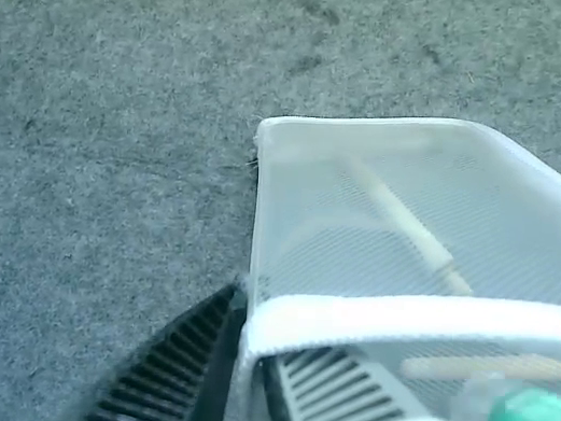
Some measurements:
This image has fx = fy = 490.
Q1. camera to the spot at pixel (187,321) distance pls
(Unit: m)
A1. I'd estimate 0.117 metres.

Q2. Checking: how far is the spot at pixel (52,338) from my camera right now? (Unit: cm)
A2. Roughly 26.4 centimetres.

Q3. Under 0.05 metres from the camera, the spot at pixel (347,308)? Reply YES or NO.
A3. NO

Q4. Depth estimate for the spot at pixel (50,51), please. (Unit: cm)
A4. It's about 28.4 centimetres away.

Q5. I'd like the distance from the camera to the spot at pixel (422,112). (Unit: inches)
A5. 10.6 inches.

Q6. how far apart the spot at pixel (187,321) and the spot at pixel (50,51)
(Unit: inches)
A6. Around 9.2 inches, point to point.

